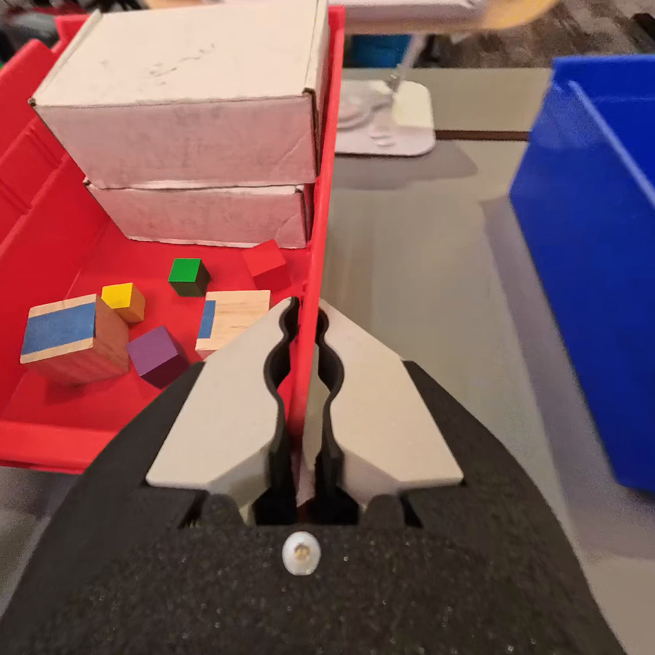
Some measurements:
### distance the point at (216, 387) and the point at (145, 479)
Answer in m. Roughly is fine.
0.03 metres.

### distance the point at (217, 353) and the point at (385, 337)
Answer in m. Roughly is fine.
0.17 metres.

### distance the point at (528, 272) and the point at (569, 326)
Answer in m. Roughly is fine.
0.06 metres.

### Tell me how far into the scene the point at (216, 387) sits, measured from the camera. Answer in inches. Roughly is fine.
3 inches.

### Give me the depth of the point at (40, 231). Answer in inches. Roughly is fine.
8 inches.

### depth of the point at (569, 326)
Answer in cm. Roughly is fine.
24 centimetres.

